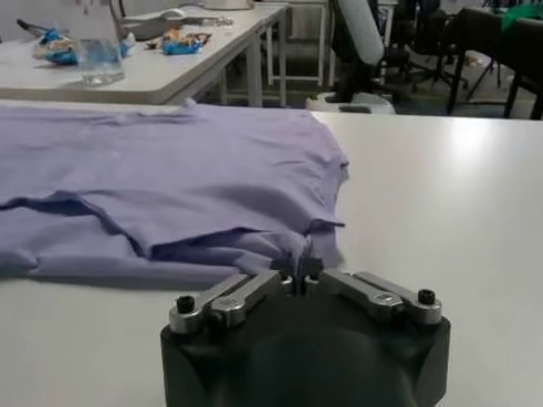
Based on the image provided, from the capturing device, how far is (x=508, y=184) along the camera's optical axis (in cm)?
32.2

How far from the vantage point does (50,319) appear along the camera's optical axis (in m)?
0.21

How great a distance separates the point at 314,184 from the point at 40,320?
0.21m

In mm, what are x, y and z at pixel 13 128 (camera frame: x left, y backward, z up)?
(308, -471, 89)

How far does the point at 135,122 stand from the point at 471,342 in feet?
1.45

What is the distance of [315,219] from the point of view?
26.6cm

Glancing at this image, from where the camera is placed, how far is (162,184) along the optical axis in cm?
33.1

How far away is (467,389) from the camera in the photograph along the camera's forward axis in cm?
16.5

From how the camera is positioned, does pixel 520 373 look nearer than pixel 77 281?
Yes

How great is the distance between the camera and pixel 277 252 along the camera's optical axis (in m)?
0.27

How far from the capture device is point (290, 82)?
373.4cm

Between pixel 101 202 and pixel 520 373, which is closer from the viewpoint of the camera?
pixel 520 373

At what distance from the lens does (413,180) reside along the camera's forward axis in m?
0.33

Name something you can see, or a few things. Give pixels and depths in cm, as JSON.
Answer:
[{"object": "shirt", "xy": [138, 177], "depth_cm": 34.6}]

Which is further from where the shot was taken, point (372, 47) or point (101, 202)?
point (372, 47)

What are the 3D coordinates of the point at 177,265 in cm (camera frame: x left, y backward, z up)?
(6.3, -25.6, -4.3)

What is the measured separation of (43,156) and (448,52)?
3.61 m

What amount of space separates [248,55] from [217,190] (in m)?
1.52
